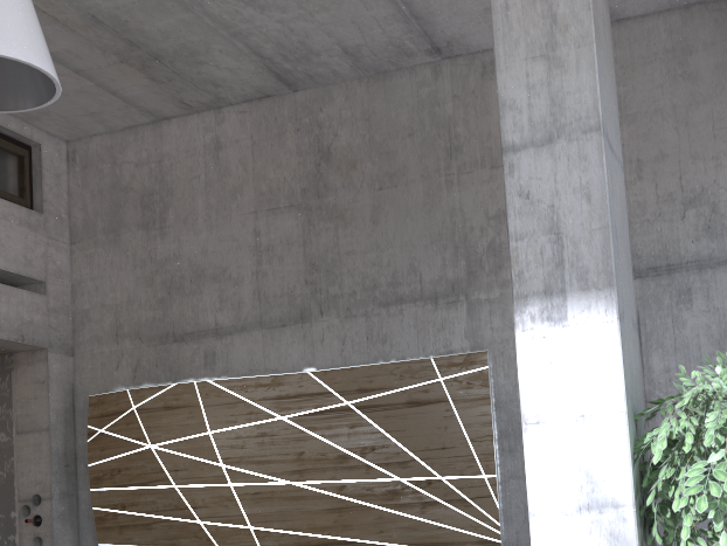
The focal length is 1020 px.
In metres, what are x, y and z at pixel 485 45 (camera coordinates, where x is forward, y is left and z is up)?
(7.95, -0.93, 1.69)

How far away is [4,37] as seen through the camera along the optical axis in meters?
3.21

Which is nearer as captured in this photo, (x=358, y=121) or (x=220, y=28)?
(x=220, y=28)

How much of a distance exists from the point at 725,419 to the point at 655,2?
15.2ft

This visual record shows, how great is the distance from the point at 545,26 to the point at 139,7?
386cm

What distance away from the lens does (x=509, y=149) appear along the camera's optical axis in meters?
4.13

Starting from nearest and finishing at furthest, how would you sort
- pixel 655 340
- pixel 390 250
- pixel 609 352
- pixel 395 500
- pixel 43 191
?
pixel 609 352
pixel 655 340
pixel 395 500
pixel 390 250
pixel 43 191

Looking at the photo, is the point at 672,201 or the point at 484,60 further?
the point at 484,60

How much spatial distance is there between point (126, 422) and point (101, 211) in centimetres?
195

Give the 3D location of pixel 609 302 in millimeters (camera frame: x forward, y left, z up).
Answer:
(3837, -928, -107)

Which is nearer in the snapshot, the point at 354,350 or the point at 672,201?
the point at 672,201

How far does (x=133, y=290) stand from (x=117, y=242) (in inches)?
18.0

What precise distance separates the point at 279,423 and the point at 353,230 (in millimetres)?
1611

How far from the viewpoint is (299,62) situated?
26.7 ft

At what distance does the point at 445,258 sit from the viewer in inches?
308

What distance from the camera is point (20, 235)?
868 cm

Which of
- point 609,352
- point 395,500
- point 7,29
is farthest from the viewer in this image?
point 395,500

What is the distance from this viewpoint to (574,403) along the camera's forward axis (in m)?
3.81

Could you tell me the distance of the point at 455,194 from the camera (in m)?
7.89

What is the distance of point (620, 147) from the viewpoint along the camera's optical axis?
14.4 ft

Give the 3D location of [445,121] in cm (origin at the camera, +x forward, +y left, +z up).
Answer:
(804, -64, 114)

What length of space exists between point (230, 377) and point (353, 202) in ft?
5.60

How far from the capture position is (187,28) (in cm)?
756
